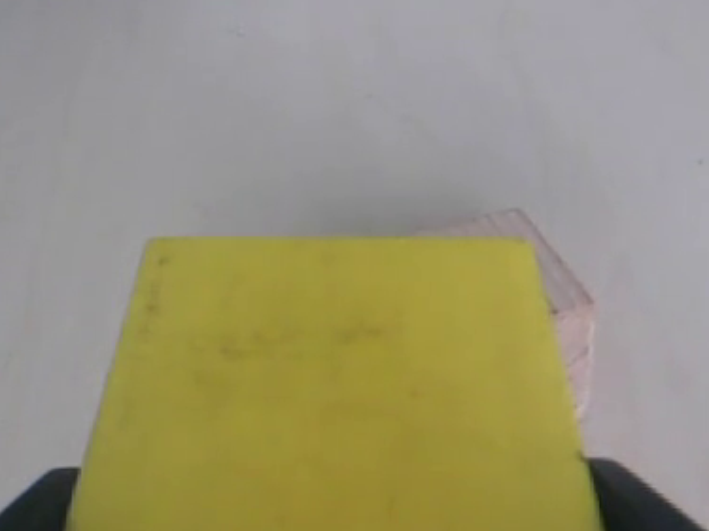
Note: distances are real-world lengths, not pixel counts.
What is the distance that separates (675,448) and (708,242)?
0.324ft

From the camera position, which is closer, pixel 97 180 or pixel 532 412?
pixel 532 412

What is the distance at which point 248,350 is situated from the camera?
11.3 centimetres

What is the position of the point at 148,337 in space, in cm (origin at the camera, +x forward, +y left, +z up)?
(11.5, 2.6, -0.9)

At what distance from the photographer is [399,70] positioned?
478mm

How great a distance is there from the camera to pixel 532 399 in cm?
10.8

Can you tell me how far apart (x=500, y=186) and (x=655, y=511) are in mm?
303

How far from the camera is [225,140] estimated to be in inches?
17.55

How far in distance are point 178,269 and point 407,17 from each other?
1.386ft

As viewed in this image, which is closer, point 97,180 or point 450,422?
point 450,422

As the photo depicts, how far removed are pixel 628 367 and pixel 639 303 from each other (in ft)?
0.104

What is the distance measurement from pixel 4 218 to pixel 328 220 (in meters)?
0.150

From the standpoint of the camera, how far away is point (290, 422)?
0.341ft

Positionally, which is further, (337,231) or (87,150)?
(87,150)

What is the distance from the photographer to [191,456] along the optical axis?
0.100 meters

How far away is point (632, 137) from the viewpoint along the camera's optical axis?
0.408 meters

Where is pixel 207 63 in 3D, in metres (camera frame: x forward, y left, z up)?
(0.510, 0.081, 0.111)

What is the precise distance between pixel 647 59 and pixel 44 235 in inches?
11.51

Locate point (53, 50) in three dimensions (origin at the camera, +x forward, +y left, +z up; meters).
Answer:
(0.547, 0.177, 0.127)

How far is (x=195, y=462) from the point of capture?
9.9cm

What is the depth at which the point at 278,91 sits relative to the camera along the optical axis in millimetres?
476

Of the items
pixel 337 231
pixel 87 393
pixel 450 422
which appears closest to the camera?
pixel 450 422

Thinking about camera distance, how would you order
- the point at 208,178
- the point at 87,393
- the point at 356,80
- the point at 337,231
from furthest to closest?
the point at 356,80 → the point at 208,178 → the point at 337,231 → the point at 87,393
